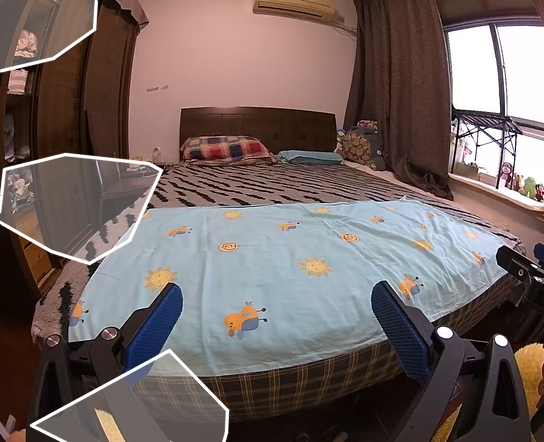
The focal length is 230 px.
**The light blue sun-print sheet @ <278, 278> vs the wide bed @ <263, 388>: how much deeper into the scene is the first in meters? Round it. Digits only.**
0.13

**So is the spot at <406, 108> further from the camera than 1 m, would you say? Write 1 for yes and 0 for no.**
1

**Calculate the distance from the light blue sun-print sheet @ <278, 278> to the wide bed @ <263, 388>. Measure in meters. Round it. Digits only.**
0.19

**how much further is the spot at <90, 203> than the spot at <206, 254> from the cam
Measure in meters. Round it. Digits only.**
0.78

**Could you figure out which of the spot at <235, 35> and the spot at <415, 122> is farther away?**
spot at <235, 35>

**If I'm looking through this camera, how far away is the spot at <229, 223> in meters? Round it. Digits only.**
0.63

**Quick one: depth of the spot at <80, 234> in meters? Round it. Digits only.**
1.17

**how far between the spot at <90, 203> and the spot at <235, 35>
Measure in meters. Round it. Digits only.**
1.91

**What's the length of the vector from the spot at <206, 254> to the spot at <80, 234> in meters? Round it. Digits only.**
1.35

